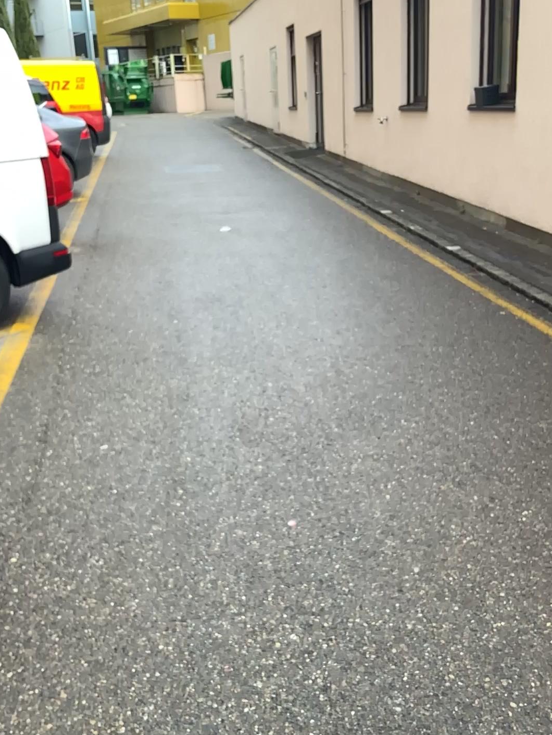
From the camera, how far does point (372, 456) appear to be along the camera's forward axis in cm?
357

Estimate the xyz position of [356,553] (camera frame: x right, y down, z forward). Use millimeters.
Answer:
(274, 632, 2827)

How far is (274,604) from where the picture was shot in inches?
101

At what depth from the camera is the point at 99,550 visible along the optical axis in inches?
113

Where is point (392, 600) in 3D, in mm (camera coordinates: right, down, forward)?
(357, 718, 2568)

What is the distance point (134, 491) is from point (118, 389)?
46.5 inches

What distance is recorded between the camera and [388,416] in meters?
3.98

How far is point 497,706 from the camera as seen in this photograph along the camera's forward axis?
2118mm

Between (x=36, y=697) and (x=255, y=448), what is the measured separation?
5.42ft

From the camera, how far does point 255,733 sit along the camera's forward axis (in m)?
2.04

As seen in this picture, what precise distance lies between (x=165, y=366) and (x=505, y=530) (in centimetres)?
233

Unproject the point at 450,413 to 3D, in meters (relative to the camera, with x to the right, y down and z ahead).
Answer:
(0.84, 0.22, 4.03)

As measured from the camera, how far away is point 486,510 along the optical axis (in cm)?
311

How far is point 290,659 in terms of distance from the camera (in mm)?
2309

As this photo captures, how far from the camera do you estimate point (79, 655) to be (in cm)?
233
